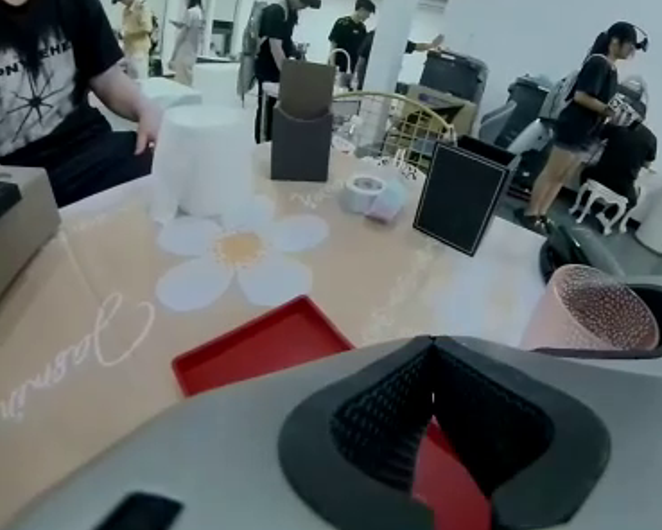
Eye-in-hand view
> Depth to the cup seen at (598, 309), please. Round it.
13 centimetres
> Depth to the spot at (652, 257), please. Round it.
136 centimetres
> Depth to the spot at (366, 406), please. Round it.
8 centimetres
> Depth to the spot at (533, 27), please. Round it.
144 centimetres
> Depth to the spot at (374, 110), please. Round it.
216 centimetres
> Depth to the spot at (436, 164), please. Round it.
25 centimetres
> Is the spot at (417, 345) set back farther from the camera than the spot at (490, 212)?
no
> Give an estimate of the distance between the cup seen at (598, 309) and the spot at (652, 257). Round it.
293 centimetres
